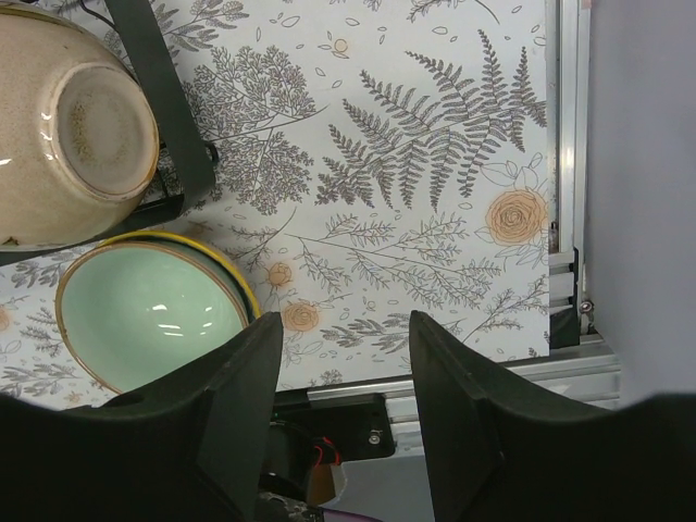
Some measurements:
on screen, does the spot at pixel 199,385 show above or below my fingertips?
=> The spot at pixel 199,385 appears below the fingertips in the 2D image.
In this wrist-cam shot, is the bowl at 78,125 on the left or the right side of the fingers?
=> For the bowl at 78,125, it's left.
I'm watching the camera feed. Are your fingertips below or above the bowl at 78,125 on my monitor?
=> The fingertips appear below the bowl at 78,125 in the frame.
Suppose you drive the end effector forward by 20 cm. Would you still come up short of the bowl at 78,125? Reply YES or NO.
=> NO
